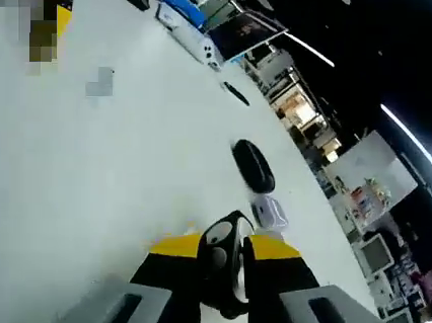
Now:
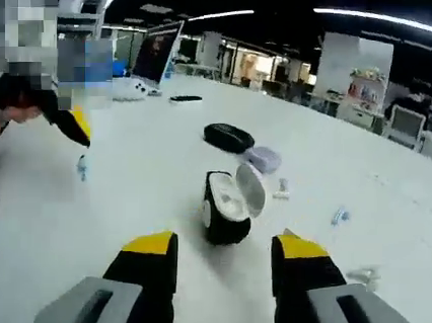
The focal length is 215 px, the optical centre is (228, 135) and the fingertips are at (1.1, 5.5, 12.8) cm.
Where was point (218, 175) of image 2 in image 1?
[243, 222]
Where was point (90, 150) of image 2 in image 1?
[123, 70]
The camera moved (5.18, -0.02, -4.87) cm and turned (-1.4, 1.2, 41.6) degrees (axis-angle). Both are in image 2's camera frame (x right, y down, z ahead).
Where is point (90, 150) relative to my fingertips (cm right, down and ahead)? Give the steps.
Match in image 1: (123, 70)
Lens distortion: too large to triangulate
Estimated depth: about 25.2 cm
Right of the camera: about -18.9 cm
Down from the camera: about 2.1 cm
From the fingertips = (right, down, depth) - fingertips = (-18.9, 2.1, 25.2) - (1.1, 5.5, 12.8) = (-20.0, -3.4, 12.4) cm
Between the fingers? no
